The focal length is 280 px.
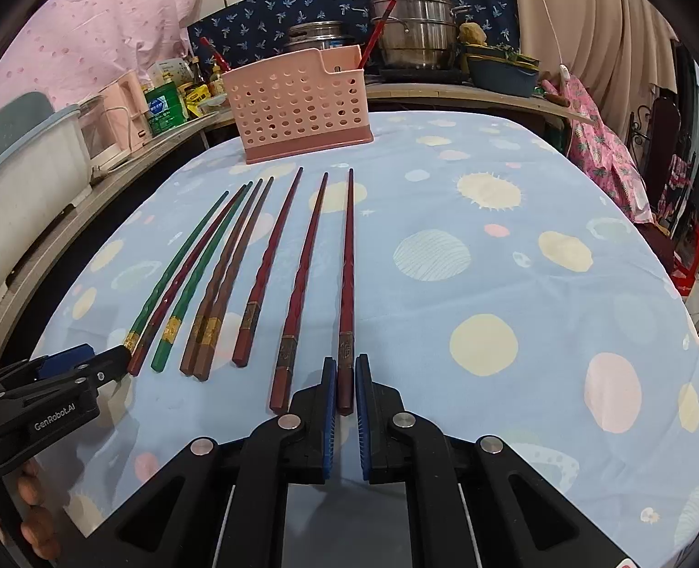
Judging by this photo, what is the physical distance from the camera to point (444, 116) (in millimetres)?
440

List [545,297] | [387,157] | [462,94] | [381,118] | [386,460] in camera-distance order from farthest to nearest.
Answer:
[462,94] → [381,118] → [387,157] → [545,297] → [386,460]

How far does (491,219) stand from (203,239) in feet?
0.79

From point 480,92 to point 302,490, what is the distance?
847 millimetres

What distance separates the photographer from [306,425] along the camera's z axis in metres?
0.07

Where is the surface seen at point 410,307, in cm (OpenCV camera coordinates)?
(3.2, 1.3, 14.8)

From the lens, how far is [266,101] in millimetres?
303

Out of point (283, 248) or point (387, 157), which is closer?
point (283, 248)

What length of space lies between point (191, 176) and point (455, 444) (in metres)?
0.50

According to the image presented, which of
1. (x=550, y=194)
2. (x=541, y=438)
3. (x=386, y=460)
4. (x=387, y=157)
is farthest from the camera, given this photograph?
(x=387, y=157)

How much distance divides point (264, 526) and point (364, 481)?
0.216 feet

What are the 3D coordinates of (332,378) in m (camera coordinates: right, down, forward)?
(-0.006, 0.035, 0.100)

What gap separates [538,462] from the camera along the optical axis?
80 millimetres

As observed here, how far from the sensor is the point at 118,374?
0.431ft

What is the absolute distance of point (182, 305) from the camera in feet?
0.57

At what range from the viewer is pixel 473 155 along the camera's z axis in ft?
0.93

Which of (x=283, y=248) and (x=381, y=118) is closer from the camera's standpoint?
(x=283, y=248)

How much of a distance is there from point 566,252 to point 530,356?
98mm

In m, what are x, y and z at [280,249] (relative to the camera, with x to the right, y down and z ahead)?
(-0.050, -0.025, 0.201)

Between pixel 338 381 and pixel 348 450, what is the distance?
32mm

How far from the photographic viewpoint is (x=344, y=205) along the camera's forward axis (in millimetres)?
231

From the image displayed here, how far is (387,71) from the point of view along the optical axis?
0.68m
